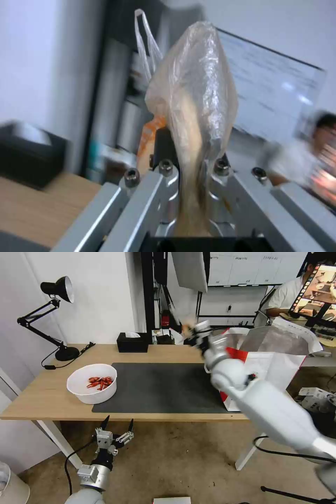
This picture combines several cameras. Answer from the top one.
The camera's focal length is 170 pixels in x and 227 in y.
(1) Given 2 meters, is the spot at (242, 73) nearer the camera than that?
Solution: no
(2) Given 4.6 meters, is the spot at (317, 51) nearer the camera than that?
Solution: yes
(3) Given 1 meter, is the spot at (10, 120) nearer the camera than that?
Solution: yes
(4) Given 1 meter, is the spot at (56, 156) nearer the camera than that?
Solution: yes
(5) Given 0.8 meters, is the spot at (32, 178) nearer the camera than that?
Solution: yes
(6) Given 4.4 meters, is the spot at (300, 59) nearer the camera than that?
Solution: yes
